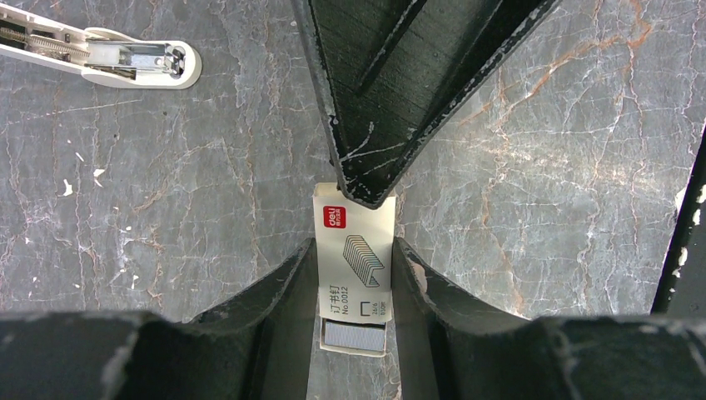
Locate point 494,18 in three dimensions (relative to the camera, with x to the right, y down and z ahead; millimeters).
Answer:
(31, -42, 83)

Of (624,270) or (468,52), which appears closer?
(468,52)

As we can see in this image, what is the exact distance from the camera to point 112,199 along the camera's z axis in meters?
0.229

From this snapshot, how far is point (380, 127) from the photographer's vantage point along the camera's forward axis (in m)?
0.096

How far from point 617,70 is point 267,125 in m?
0.192

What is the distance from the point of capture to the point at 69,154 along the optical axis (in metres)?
0.234

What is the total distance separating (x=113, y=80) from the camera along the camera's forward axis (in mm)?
213

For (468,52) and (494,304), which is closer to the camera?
(468,52)

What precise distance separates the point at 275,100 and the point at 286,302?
0.516 ft

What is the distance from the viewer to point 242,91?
0.216 meters

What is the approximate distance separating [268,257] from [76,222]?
0.134 m

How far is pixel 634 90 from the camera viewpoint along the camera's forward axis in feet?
0.602

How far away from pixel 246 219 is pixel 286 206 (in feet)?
0.086

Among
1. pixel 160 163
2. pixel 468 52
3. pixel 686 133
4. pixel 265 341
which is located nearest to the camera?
pixel 265 341

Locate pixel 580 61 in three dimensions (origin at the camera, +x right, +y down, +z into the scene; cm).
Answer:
(11.7, -7.4, 18.8)

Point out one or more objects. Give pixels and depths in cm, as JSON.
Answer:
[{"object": "staples", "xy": [353, 336], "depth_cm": 15.1}, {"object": "pale staple box", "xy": [355, 242], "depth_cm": 13.4}]

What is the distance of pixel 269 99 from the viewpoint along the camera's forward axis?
8.40 inches

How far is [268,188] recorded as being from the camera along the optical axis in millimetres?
213
